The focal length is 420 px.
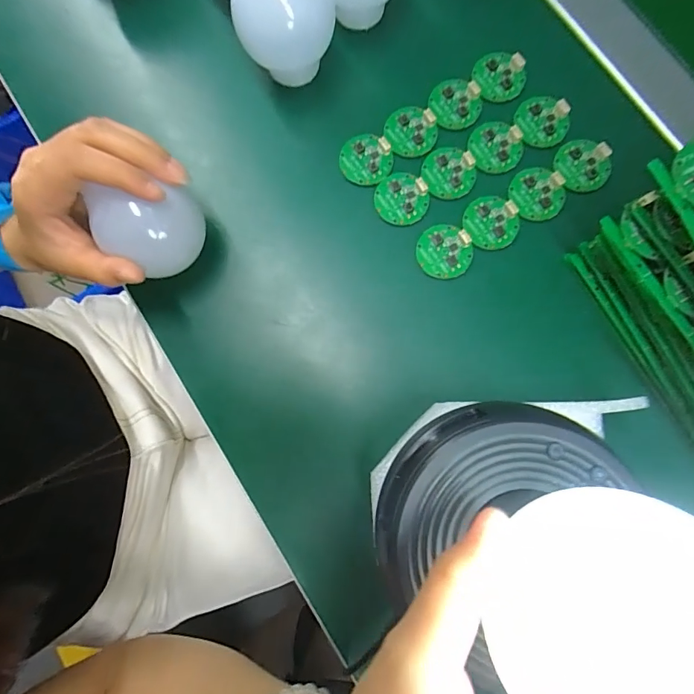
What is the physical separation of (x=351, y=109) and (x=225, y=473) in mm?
353

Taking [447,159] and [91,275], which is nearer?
[91,275]

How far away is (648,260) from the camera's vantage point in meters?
0.213

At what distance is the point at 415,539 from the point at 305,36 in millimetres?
283

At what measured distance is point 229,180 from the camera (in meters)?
0.341

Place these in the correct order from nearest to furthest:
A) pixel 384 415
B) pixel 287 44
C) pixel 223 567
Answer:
pixel 287 44
pixel 384 415
pixel 223 567

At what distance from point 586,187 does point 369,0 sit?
0.186m

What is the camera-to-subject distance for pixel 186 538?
16.02 inches

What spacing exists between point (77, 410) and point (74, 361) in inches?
2.64

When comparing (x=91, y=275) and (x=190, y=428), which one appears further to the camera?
(x=190, y=428)

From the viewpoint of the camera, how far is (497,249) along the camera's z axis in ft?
0.884

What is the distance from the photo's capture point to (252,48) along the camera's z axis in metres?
0.265

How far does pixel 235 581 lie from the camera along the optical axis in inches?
16.40

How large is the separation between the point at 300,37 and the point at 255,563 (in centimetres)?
44.0

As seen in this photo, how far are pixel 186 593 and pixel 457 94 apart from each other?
479mm

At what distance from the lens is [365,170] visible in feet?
0.908

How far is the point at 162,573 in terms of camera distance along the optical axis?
0.398 metres

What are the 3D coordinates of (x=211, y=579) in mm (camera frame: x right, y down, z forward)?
(-132, 226, 409)

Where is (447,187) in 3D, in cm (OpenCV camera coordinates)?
(6.6, -10.4, 27.5)

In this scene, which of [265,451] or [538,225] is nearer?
[538,225]

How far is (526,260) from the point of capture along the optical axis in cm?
26.8

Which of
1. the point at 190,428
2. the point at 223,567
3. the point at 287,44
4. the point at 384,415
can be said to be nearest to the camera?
the point at 287,44

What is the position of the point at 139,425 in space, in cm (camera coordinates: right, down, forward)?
(-19.7, 7.5, 40.0)
